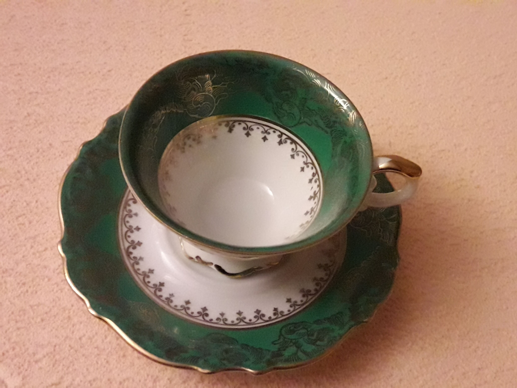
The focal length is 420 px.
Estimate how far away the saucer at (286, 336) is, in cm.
19.1
